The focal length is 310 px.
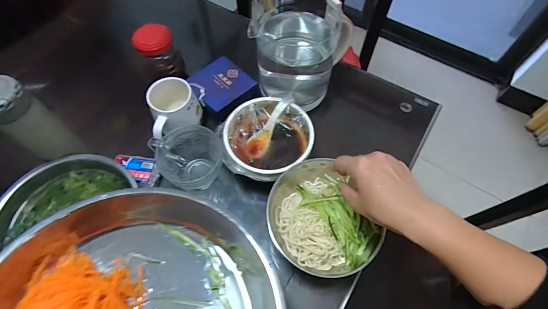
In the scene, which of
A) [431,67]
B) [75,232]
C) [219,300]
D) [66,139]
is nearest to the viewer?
[219,300]

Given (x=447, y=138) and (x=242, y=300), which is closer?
(x=242, y=300)

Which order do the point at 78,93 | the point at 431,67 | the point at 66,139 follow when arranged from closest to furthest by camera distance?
the point at 66,139
the point at 78,93
the point at 431,67

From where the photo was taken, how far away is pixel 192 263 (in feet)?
1.189

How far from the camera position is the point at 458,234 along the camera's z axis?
0.300 meters

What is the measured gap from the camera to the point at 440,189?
147.1 centimetres

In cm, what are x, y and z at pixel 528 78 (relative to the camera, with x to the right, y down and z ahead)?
(132.0, -39.1, 158.1)

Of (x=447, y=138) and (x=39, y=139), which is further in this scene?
(x=447, y=138)

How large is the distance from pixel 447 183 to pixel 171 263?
4.733 feet

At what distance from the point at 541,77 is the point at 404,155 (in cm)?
143.7

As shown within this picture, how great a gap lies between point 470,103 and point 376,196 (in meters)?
1.919

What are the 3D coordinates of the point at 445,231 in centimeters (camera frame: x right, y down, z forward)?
(17.1, 7.6, 30.4)

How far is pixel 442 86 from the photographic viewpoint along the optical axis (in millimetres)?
1956

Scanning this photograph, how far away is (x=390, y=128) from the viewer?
669mm

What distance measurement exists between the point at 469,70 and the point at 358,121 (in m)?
1.552

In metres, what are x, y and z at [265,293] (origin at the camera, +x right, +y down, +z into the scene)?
(-0.010, 0.160, 0.353)

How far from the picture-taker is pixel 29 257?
0.319 m

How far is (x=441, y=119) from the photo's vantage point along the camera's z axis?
201.7 centimetres

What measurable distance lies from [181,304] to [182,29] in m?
1.460

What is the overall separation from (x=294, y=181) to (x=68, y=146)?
38.7 centimetres

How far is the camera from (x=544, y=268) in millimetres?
269

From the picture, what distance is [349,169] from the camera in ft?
1.210

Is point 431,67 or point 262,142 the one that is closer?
point 262,142
